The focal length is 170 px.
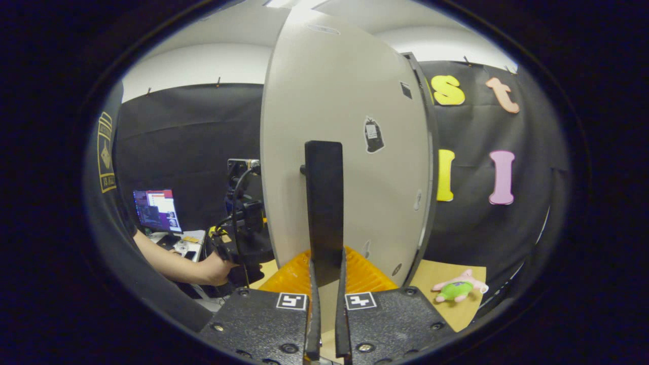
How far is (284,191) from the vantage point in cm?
11.7

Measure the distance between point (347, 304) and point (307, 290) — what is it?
28 millimetres

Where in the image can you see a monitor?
(154,210)

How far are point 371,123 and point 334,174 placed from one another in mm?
98

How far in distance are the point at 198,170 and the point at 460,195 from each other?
1.114 meters

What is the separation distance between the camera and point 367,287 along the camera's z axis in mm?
74

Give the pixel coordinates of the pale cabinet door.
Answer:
[355, 101]

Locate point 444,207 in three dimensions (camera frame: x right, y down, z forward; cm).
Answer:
(58.5, 11.4, 63.6)

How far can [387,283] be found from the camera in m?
0.075

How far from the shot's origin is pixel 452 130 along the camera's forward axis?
57.4 cm

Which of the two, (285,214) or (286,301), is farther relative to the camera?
(285,214)

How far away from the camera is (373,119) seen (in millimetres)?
161

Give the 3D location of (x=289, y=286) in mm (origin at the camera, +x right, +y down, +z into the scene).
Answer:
(-21, 67, 78)

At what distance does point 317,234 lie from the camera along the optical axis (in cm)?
10.8

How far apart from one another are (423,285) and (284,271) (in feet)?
2.227

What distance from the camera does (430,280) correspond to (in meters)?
0.469

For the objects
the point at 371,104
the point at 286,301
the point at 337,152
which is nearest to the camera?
the point at 286,301

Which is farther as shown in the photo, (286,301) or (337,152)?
(337,152)

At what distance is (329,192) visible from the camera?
10.7 centimetres
